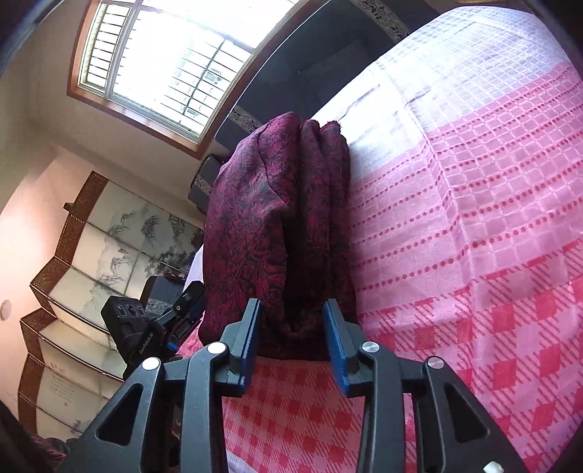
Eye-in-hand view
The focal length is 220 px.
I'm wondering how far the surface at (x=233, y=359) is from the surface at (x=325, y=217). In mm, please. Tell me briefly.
Just about 115 mm.
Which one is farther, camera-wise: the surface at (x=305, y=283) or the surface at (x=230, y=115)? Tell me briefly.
The surface at (x=230, y=115) is the more distant one.
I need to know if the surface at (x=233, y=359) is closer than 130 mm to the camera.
yes
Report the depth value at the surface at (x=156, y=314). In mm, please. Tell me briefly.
It's about 1515 mm away.
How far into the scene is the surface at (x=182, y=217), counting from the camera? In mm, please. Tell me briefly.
2139 mm from the camera.
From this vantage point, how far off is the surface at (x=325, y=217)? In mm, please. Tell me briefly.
About 158 mm.
